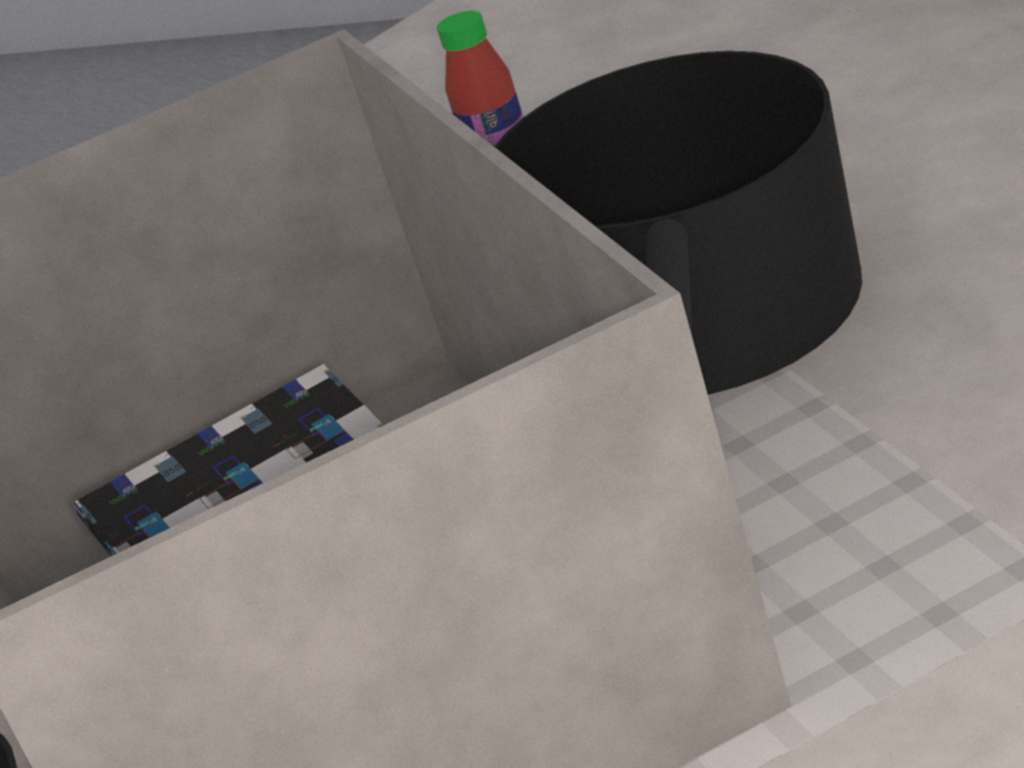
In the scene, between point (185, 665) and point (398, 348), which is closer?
point (185, 665)

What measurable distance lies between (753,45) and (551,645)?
76.0 cm

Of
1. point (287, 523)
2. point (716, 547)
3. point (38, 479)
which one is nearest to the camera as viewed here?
point (287, 523)

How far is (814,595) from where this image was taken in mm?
1003

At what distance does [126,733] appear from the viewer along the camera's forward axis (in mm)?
811

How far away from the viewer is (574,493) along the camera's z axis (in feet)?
2.787

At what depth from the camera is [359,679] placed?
2.769 feet

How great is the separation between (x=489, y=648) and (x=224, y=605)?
118 millimetres

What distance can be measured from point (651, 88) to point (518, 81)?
0.323 m

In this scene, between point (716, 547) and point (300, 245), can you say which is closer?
point (716, 547)

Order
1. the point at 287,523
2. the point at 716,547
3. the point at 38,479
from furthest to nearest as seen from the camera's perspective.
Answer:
the point at 38,479
the point at 716,547
the point at 287,523

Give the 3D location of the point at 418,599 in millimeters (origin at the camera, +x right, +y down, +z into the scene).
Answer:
(-37, 85, 840)

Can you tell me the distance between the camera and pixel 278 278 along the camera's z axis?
1200mm

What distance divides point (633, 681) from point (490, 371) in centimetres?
30.9

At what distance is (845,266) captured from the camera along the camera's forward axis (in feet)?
3.896

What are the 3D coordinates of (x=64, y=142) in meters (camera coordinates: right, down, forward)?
(-0.884, -0.477, 4.194)

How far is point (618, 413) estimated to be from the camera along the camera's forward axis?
33.17 inches

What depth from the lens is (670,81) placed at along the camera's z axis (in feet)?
4.192

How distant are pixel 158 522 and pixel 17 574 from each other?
0.162 m

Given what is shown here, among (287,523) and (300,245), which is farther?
(300,245)

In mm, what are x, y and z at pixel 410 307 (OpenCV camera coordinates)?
(-59, -45, 1241)

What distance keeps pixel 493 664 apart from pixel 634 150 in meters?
0.510

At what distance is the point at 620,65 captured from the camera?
5.134 feet
